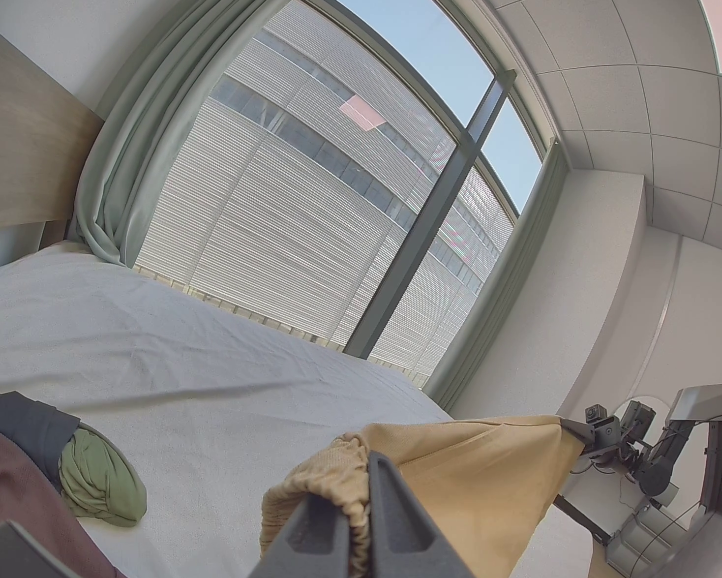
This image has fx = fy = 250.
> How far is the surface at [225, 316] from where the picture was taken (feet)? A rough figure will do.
3
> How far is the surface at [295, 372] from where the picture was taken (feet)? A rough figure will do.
3
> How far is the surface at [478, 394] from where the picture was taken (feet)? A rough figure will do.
6
